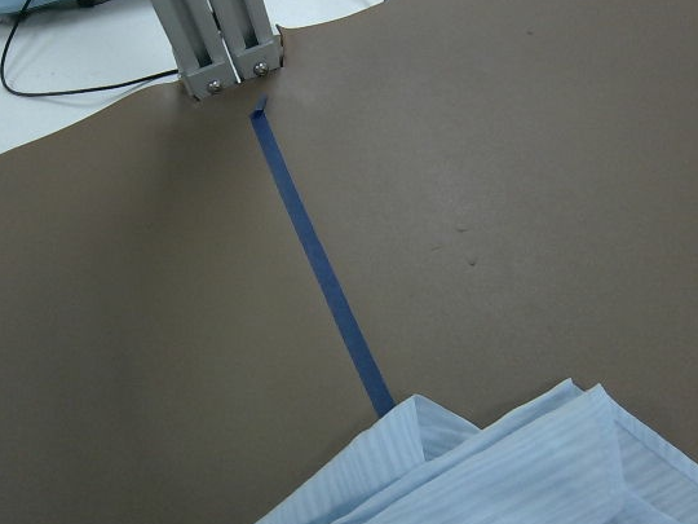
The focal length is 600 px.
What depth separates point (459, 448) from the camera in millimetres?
272

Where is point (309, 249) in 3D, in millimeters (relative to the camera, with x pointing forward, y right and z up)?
(337, -22, 7)

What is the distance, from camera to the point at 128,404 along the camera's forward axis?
30.6cm

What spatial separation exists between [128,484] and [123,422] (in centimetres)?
3.2

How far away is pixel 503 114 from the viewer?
1.201 ft

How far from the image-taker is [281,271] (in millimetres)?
332

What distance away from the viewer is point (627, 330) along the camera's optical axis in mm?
292

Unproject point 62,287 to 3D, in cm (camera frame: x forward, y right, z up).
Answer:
(34.6, -16.8, -1.5)

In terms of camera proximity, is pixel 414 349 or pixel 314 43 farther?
pixel 314 43

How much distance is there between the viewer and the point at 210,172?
1.225 ft

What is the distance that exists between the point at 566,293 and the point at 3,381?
0.305 metres

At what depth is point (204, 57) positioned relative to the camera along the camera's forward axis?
1.238 ft

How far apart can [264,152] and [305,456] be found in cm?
19.0

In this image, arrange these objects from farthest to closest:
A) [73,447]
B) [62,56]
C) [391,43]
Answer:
[62,56] → [391,43] → [73,447]

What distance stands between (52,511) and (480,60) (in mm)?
355

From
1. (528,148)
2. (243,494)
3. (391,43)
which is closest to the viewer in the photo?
(243,494)

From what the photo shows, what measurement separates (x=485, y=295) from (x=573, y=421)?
0.240 feet

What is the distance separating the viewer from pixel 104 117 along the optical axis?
40.8 centimetres

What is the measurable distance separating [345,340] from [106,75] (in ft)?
1.420

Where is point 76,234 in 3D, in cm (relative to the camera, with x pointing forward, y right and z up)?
(36.3, -16.8, 1.7)

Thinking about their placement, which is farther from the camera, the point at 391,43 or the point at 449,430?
the point at 391,43

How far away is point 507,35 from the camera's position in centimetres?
39.7

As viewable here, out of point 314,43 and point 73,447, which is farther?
point 314,43
